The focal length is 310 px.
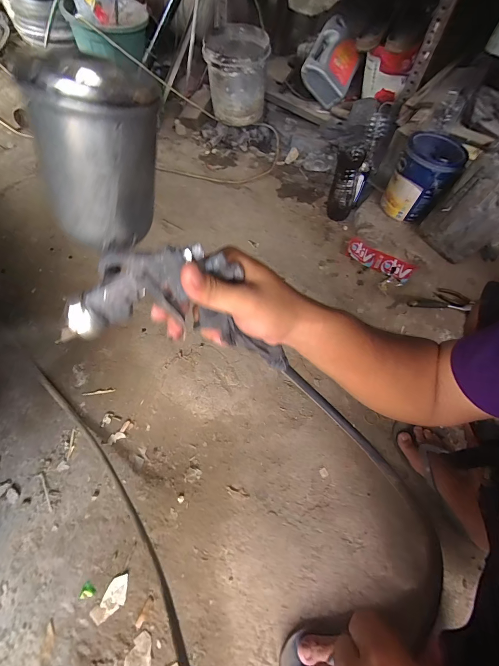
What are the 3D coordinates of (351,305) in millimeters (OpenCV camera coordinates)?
(298, -80, 906)

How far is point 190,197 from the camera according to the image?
1.101 m

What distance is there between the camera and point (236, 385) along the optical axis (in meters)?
0.754

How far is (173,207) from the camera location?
1.063 meters

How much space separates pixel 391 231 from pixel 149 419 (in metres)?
0.929

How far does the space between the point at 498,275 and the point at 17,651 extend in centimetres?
145.2

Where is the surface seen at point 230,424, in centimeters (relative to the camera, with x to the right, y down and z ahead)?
(-4.4, 21.1, 71.3)

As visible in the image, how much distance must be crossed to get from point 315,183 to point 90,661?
1473 mm

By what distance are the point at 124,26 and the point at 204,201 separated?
3.179 feet

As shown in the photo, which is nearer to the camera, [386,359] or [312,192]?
[386,359]

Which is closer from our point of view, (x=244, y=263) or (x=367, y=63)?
(x=244, y=263)

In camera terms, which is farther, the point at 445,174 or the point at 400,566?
the point at 445,174

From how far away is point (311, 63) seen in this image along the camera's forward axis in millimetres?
1206

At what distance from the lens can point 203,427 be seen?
0.701 meters

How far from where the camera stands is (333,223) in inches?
43.08

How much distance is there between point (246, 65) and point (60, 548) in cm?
158.3

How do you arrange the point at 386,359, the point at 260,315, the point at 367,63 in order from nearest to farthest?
the point at 260,315 → the point at 386,359 → the point at 367,63

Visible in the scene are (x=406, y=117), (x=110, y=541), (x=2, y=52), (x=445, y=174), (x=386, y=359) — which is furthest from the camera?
(x=2, y=52)

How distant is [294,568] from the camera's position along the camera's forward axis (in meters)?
0.581

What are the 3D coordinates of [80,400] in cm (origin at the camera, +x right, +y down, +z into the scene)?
(-38.4, 15.3, 70.4)

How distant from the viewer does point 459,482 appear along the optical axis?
63.3 centimetres

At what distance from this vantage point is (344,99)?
1.282m

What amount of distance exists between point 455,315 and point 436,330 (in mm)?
76
